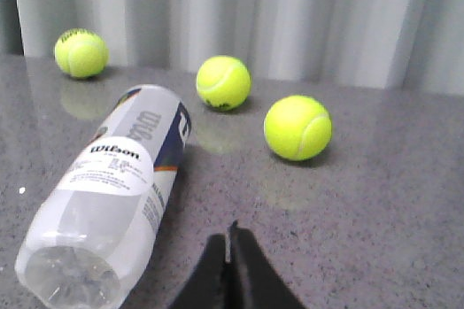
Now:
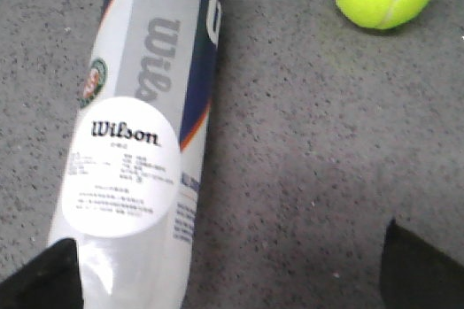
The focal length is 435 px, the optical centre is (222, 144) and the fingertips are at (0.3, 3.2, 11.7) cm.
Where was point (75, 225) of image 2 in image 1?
[68, 188]
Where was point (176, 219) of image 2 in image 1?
[146, 204]
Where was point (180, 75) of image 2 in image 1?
[158, 136]
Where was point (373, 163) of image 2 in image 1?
[304, 229]
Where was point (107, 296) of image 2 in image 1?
[85, 225]
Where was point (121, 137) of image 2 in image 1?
[113, 151]
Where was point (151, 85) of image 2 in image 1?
[138, 134]
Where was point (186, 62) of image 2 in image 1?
[163, 133]
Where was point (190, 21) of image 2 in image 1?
[168, 118]
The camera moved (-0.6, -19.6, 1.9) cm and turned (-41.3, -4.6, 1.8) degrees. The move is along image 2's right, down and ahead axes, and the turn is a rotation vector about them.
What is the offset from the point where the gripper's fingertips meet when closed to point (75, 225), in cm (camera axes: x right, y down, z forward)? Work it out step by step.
Same point in image 1: (68, 188)
Lens distortion: small
Without the rotation = (68, 188) rotated by (41.3, 4.6, -1.8) degrees = (76, -157)
Parallax in y = -157 - 225 = -382 px
Pixels from centre = -157 - 144 = -301 px
Depth = (focal length · move down - pixels from centre · move ahead) / parallax = (435 · (-19.6) - (-301) · 1.9) / (-382) = (-8526 - (-571.9)) / (-382) = -7954.1 / (-382) = 20.8 cm
Right of the camera = (x - centre x) · depth / focal length = (75 - 222) · 20.8 / 435 = -7.0 cm
Down from the camera = (y - centre y) · depth / focal length = (225 - 144) · 20.8 / 435 = 3.9 cm
Offset = (right, down, depth) - fingertips = (-7.0, 3.9, 20.8) - (0.3, 3.2, 11.7) = (-7.3, 0.7, 9.1) cm
Would closing now pinch that exact spot? no
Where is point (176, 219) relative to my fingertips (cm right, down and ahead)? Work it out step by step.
Same point in image 1: (146, 204)
Lens distortion: small
Without the rotation = (146, 204) rotated by (41.3, 4.6, -1.8) degrees = (169, -140)
Parallax in y = -140 - 219 = -359 px
Pixels from centre = -140 - 144 = -284 px
Depth = (focal length · move down - pixels from centre · move ahead) / parallax = (435 · (-19.6) - (-284) · 1.9) / (-359) = (-8526 - (-539.6)) / (-359) = -7986.4 / (-359) = 22.2 cm
Right of the camera = (x - centre x) · depth / focal length = (176 - 222) · 22.2 / 435 = -2.3 cm
Down from the camera = (y - centre y) · depth / focal length = (219 - 144) · 22.2 / 435 = 3.8 cm
Offset = (right, down, depth) - fingertips = (-2.3, 3.8, 22.2) - (0.3, 3.2, 11.7) = (-2.6, 0.6, 10.5) cm
Would closing now pinch that exact spot? no
